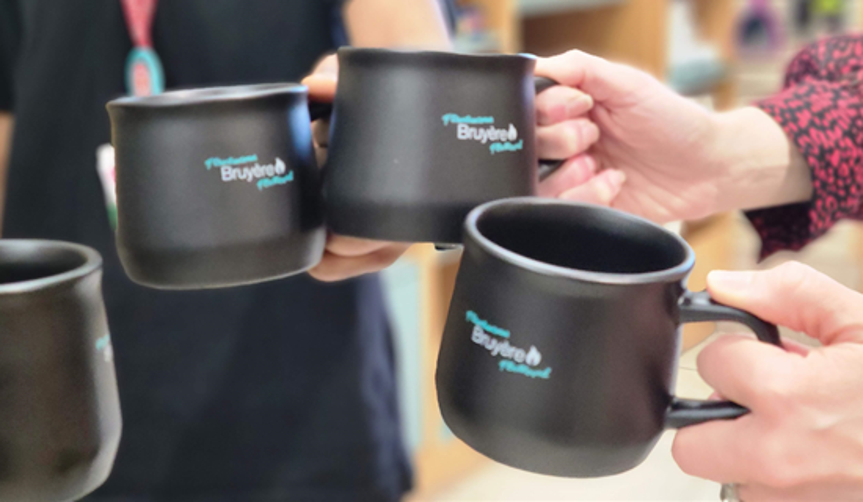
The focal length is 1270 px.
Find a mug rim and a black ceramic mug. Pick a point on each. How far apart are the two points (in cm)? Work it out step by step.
Mug rim: pixel (576, 272), depth ≈ 46.8 cm
Black ceramic mug: pixel (571, 336), depth ≈ 47.2 cm
Difference across the image ≈ 2.4 cm
Depth difference = 47.2 - 46.8 = 0.4 cm
Total distance = √(difference across the image² + depth difference²) = √(2.4² + 0.4²) = 2.4 cm
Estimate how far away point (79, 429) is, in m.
0.518
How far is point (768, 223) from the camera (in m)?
0.688
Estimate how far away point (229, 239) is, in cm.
55.1
